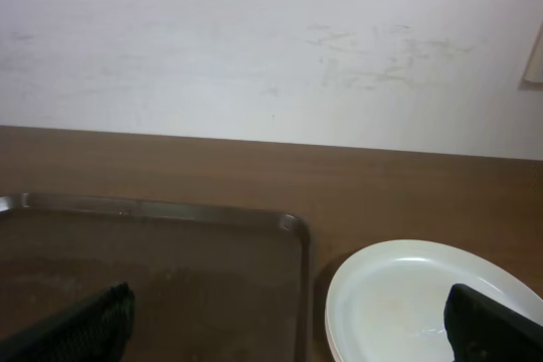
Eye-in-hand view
How far ahead of the fingertips is the wet tray at (211, 261), measured along the gripper's pointing direction? Tell me briefly.

Looks like 20.6 cm.

In order to align with the plate at (392, 283), should the arm translate left or right? Tell me briefly.

That's right.

how much left or right till im lined up with the wet tray at (211, 261)
Tell me briefly.

8.2 cm left, more or less.

